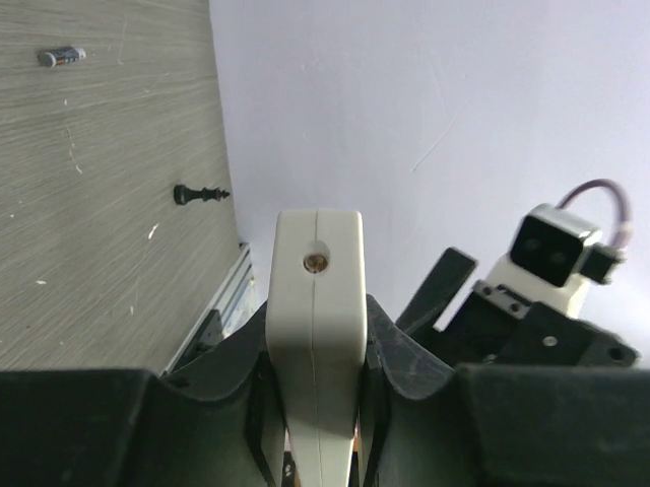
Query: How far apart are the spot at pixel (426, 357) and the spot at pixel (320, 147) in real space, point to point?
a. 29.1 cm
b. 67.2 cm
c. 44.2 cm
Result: b.
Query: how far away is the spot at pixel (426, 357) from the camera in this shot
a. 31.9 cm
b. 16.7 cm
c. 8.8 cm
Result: c.
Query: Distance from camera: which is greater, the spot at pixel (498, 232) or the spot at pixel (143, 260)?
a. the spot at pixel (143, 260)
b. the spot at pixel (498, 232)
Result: b.
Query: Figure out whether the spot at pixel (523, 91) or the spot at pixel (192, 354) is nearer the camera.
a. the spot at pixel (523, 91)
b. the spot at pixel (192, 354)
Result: b.
